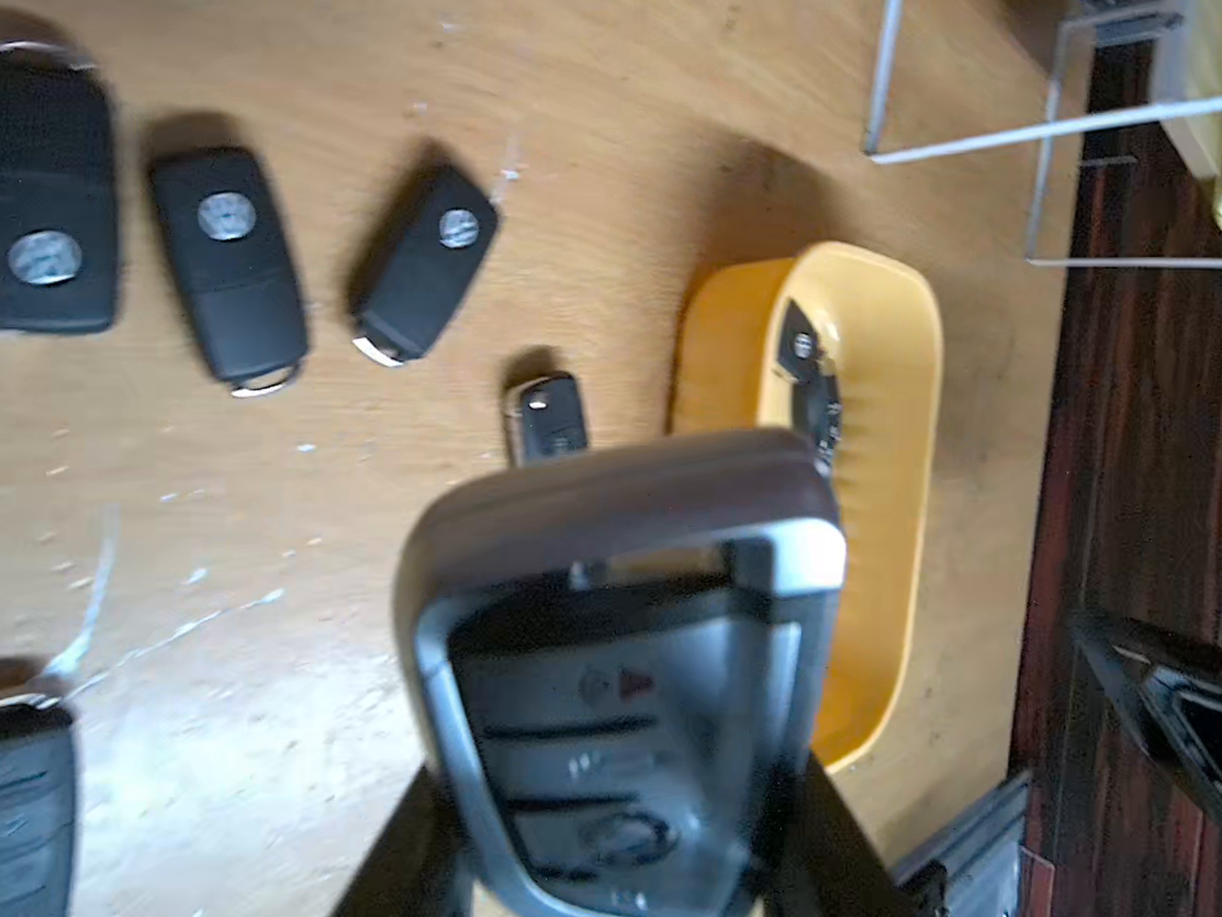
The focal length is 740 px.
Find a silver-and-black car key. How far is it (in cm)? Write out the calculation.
Location: (413, 291)
Opposite edges: (371, 357), (474, 185)
Size in the image = sqrt((474 - 371)**2 + (357 - 185)**2) = 200 px
Actual size ~ 6.9 cm
Depth = focal length * actual size / size in the image = 740 * 6.9 / 200 = 25.5 cm
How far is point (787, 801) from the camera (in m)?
0.079
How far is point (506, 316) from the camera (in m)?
0.302
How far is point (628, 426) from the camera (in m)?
0.354
